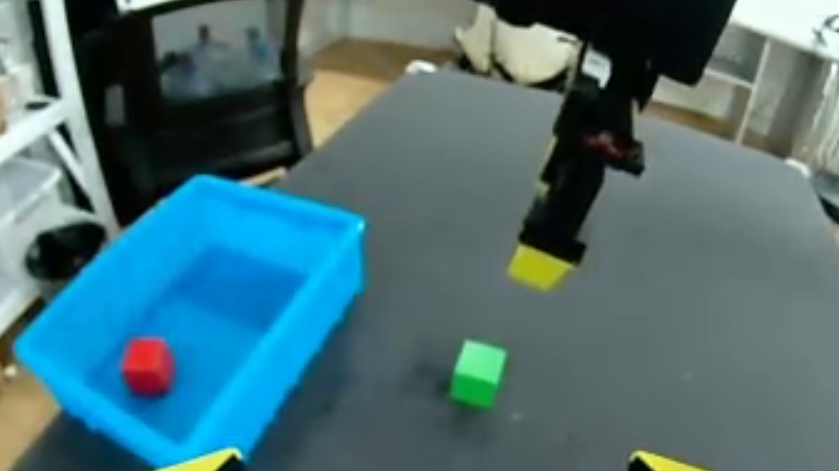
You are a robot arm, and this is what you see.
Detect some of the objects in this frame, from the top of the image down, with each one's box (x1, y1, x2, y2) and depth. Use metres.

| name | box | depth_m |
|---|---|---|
| blue plastic bin | [15, 177, 363, 466] | 0.425 |
| red cube | [122, 339, 174, 396] | 0.316 |
| green cube | [451, 341, 508, 409] | 0.343 |

